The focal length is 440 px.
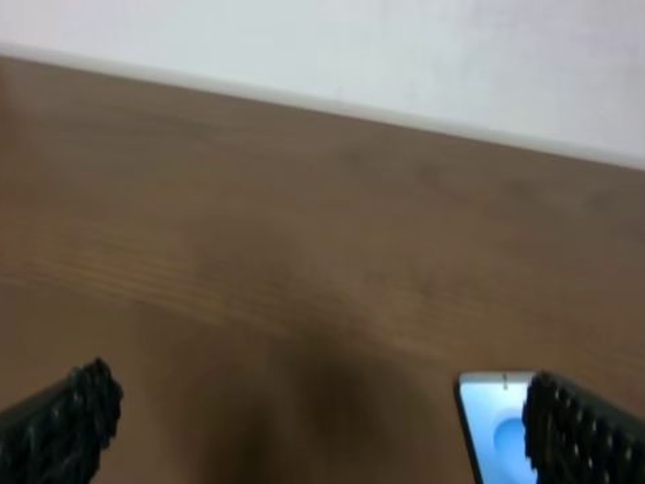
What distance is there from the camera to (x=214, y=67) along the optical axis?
0.559 m

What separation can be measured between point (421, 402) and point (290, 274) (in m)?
0.145

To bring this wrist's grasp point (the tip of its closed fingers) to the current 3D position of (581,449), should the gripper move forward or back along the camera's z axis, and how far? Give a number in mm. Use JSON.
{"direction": "back", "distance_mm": 20}

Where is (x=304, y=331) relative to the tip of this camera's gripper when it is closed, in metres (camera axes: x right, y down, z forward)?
(-0.013, 0.035, 0.242)

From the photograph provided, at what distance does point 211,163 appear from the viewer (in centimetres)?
46.9

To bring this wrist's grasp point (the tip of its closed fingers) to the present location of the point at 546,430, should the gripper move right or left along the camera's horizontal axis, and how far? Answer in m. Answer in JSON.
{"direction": "right", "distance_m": 0.046}

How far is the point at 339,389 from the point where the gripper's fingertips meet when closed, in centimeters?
22.4

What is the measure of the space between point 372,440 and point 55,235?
310 millimetres

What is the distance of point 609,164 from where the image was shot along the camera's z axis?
0.557 meters

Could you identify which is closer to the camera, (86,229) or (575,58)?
(86,229)

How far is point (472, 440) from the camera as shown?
288 mm

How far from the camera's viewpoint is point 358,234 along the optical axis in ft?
1.371

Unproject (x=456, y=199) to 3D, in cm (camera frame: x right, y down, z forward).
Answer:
(14.4, -4.6, 47.3)

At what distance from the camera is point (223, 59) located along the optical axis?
0.548 m

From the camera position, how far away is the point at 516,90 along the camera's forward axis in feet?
1.704

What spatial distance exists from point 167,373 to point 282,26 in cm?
40.7

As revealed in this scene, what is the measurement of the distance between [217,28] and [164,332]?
1.252ft

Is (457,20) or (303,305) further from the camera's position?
(457,20)

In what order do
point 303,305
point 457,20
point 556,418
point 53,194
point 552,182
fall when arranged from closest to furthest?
point 556,418 → point 303,305 → point 53,194 → point 457,20 → point 552,182

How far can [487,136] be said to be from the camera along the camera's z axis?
56.5 cm

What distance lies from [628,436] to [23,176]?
1.641ft

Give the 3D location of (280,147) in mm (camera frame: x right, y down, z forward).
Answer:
(-49, -109, 503)

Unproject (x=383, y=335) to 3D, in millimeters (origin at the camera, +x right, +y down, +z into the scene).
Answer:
(48, 73, 342)

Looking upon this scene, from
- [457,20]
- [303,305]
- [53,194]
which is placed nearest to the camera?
[303,305]

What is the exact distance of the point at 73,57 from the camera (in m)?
0.578

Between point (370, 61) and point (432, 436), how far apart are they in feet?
1.366

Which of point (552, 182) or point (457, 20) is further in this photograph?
point (552, 182)
